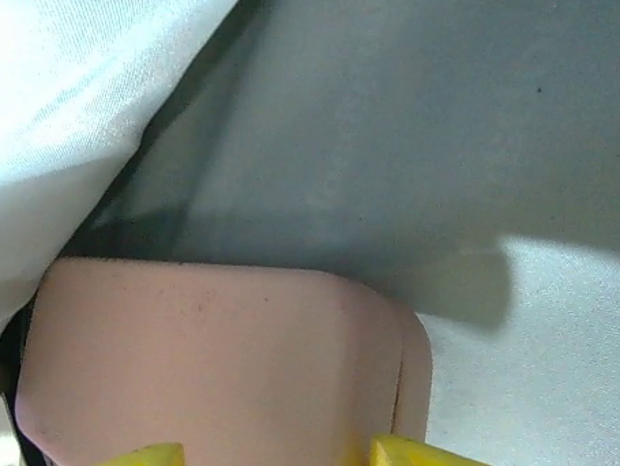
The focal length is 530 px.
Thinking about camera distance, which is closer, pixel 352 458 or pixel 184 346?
pixel 352 458

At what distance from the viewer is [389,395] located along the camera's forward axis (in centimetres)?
9.9

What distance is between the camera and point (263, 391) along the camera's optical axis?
0.10 m

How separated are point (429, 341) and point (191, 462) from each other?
5.8cm

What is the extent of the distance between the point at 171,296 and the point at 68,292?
0.201 feet

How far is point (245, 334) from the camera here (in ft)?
0.35

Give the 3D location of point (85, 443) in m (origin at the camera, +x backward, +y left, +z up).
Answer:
(-0.144, 0.065, -0.061)

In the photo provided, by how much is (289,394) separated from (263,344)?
0.47 inches

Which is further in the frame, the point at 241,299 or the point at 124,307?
the point at 124,307

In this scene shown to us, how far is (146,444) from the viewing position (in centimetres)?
12.3

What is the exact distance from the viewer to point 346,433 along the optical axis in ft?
0.29

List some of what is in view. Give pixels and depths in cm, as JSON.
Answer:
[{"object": "pink box", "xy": [221, 379], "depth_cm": 10.9}]

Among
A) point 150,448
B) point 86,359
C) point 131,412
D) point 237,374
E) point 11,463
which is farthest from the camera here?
point 11,463

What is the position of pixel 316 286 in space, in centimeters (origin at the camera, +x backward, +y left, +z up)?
(-9.7, -0.1, -1.0)

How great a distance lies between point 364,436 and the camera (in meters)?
0.09

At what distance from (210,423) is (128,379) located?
0.04 m

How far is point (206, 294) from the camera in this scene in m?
0.12

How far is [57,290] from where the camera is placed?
17.5 centimetres
